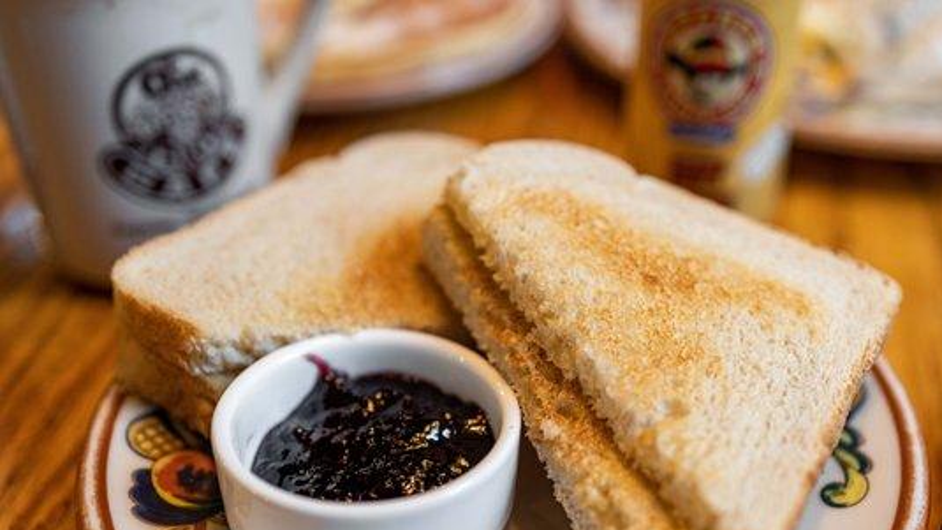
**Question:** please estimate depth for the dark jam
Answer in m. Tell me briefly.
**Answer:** About 0.357 meters.

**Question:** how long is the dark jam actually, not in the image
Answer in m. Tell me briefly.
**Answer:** It comes to about 0.055 meters.

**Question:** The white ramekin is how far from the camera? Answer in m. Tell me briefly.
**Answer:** The depth is 0.336 meters.

